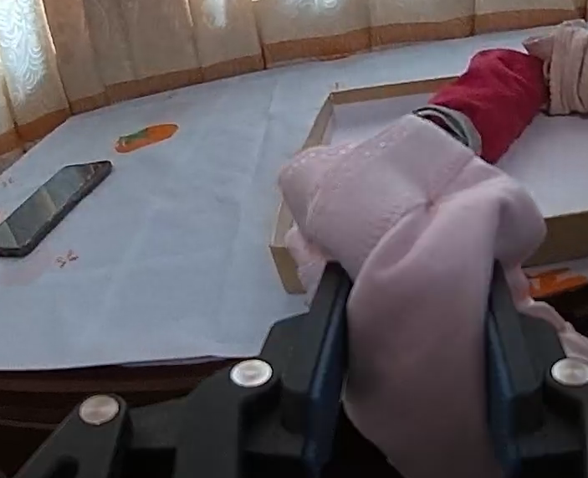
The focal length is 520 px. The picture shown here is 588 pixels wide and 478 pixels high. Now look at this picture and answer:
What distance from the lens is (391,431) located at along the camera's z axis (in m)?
0.09

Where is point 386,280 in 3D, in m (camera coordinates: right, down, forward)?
(0.016, 0.008, 0.092)

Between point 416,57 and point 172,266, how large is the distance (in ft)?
1.48

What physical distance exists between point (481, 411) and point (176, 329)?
188 millimetres

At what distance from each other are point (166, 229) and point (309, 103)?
0.803 ft

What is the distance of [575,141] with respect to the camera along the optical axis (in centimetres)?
31.4

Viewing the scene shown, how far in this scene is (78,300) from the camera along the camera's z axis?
29.1 cm

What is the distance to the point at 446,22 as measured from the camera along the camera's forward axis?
64.3 cm

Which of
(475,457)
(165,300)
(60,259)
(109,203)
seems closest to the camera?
(475,457)

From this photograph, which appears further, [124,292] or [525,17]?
[525,17]

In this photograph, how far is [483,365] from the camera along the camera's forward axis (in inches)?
3.31

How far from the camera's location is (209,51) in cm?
68.5

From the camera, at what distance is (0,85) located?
0.69 metres

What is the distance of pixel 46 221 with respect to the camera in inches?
15.49

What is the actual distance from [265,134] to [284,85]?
0.521 ft

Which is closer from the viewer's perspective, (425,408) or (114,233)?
(425,408)

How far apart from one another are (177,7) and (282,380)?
673mm

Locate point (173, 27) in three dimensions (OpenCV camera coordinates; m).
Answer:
(-0.179, -0.283, 0.662)

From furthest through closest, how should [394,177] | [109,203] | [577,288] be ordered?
[109,203], [577,288], [394,177]

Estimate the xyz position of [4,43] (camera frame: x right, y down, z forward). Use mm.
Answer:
(-464, -266, 660)

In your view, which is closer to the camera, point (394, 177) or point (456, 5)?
point (394, 177)

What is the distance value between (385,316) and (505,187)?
42 millimetres

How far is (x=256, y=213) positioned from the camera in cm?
33.6
